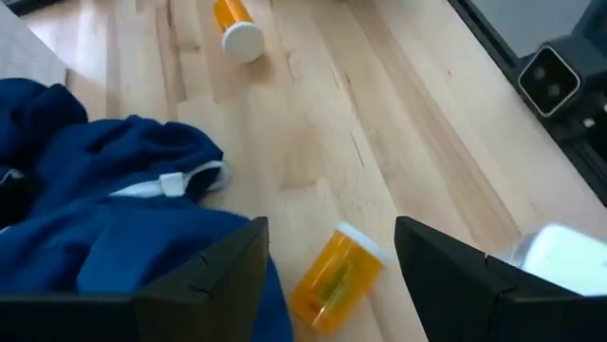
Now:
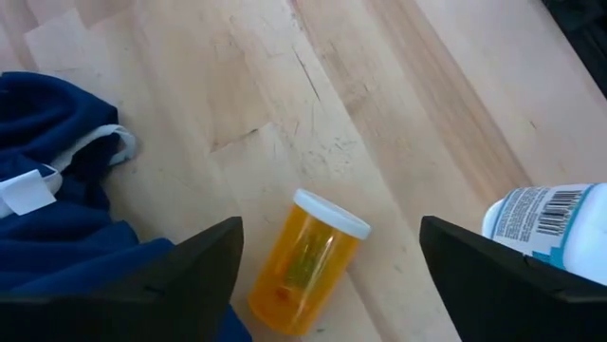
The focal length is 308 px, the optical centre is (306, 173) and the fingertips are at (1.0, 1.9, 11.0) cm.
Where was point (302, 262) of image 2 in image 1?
[331, 280]
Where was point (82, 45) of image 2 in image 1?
[209, 113]
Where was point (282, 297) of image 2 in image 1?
[313, 308]
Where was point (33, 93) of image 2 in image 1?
[181, 134]
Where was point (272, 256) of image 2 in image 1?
[310, 273]
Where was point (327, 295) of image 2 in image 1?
[349, 313]
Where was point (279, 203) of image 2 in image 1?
[322, 237]
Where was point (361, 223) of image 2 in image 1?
[384, 254]
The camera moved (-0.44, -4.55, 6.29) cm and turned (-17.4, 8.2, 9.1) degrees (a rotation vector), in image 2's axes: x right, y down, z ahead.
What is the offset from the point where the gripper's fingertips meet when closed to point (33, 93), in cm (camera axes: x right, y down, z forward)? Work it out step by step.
Same point in image 1: (181, 134)
Lens distortion: small
Without the rotation = (181, 134) rotated by (17.4, -8.2, -9.1) degrees = (99, 53)
Shift in x = 99 - 33 = 66 px
Pixels from centre = 99 - 306 = -207 px
Depth = (focal length * move right - pixels from centre * move ahead) / shift = (308 * (-0.44) - (-207) * 6.29) / 66 = (-135.52 - (-1302.03)) / 66 = 1166.51 / 66 = 17.7 cm
Right of the camera ≈ -15.9 cm
Down from the camera ≈ -4.6 cm
Offset = (right, down, depth) - fingertips = (-15.9, -4.6, 17.7) - (1.0, 1.9, 11.0) = (-16.9, -6.5, 6.7) cm
Is that point where the fingertips would close? no
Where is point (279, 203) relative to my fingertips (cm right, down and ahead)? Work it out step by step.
Same point in image 1: (322, 237)
Lens distortion: small
Without the rotation = (322, 237) rotated by (17.4, -8.2, -9.1) degrees = (280, 143)
Shift in y = 143 - 203 = -60 px
Pixels from centre = 143 - 173 = -30 px
Depth = (focal length * move down - pixels from centre * move ahead) / shift = (308 * (-4.55) - (-30) * 6.29) / (-60) = (-1401.4 - (-188.7)) / (-60) = -1212.7 / (-60) = 20.2 cm
Right of the camera = (x - centre x) * depth / focal length = (279 - 306) * 20.2 / 308 = -1.8 cm
Down from the camera = (y - centre y) * depth / focal length = (203 - 173) * 20.2 / 308 = 2.0 cm
Offset = (right, down, depth) - fingertips = (-1.8, 2.0, 20.2) - (1.0, 1.9, 11.0) = (-2.8, 0.1, 9.2) cm
Is that point where the fingertips would close? no
